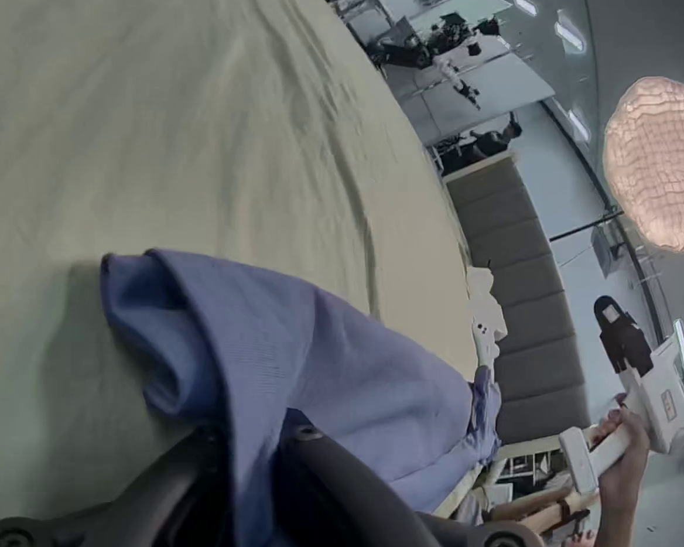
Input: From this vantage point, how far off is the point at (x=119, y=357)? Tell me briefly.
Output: It's about 0.084 meters away.
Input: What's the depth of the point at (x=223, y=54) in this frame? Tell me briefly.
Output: Depth: 0.189 meters.
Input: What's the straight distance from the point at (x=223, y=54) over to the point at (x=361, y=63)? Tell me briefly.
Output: Roughly 0.690 meters in a straight line.
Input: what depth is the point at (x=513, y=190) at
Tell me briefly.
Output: That's 1.302 meters.
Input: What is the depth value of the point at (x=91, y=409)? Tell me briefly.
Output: Roughly 0.070 meters.
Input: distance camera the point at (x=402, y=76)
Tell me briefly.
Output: The point at (x=402, y=76) sits about 3.710 meters away.
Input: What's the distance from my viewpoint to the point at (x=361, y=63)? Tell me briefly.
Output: The depth is 0.747 meters.
